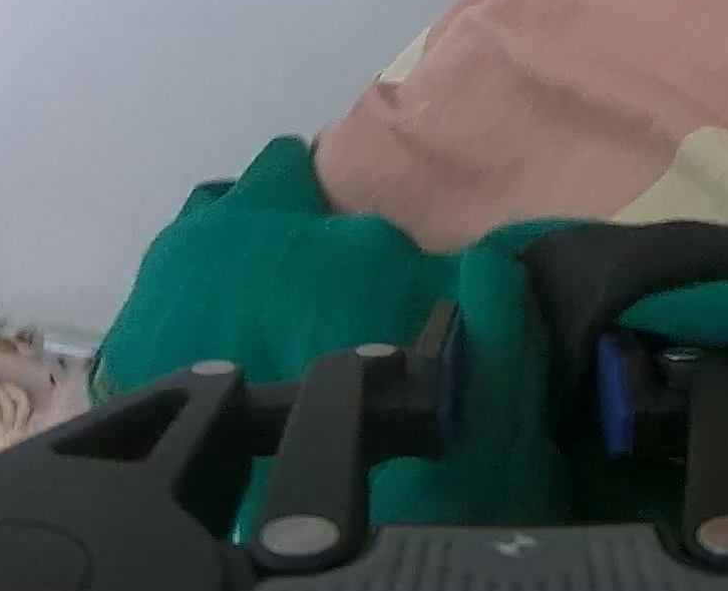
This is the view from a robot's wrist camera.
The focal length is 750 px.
As seen in the photo, which lies farther from the camera: pixel x=117, y=23 or pixel x=82, y=174?
Answer: Pixel x=82, y=174
Pixel x=626, y=208 closer than 0.3 m to the lens? Reply YES or NO.
Answer: YES
Which is nearer to us in this shot, pixel x=639, y=78 or pixel x=122, y=29?
Answer: Pixel x=639, y=78
Of pixel x=99, y=317 and pixel x=382, y=121, which one is farther from the camera?
Answer: Pixel x=99, y=317
Any idea how far pixel x=99, y=317 is from pixel x=122, y=29?
Answer: 0.85 m
